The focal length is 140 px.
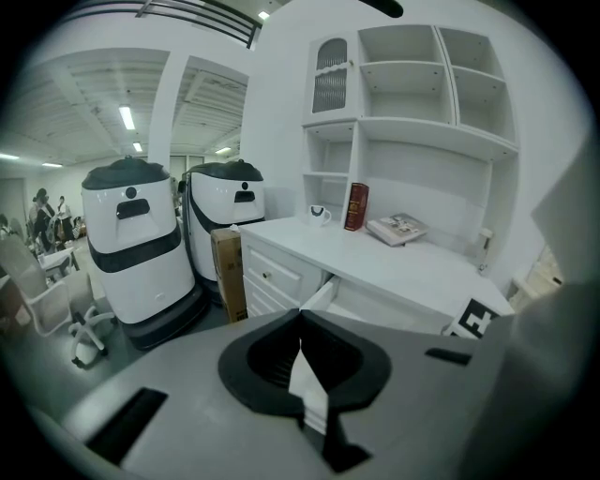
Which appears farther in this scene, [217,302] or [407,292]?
[217,302]

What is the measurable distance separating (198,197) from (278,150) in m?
0.78

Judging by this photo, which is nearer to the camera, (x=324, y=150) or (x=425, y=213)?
(x=425, y=213)

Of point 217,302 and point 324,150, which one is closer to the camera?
point 324,150

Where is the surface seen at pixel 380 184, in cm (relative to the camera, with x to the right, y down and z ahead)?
(46.4, -31.8, 72.1)

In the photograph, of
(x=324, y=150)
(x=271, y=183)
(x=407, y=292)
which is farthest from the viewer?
(x=271, y=183)

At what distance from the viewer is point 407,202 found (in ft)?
2.13

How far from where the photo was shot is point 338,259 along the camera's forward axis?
1.226 ft

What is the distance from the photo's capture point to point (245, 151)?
4.808 ft

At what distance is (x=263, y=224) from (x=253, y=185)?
53.2cm

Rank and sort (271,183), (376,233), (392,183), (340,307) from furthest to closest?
1. (271,183)
2. (392,183)
3. (376,233)
4. (340,307)

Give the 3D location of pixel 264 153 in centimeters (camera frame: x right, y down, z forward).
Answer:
(-34.4, -85.7, 126.0)

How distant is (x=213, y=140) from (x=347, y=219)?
5.63 metres

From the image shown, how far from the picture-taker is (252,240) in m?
0.52

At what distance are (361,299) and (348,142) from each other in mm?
868

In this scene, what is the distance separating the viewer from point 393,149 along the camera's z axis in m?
0.62

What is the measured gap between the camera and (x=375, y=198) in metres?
0.76

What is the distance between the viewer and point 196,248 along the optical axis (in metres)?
0.94

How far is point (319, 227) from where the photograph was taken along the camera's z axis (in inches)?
26.17

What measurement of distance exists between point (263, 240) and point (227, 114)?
12.465ft

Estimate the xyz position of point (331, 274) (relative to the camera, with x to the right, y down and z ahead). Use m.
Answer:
(0.087, 0.095, 0.373)

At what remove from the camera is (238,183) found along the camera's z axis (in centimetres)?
88.1

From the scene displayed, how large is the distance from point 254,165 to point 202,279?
1.24 m
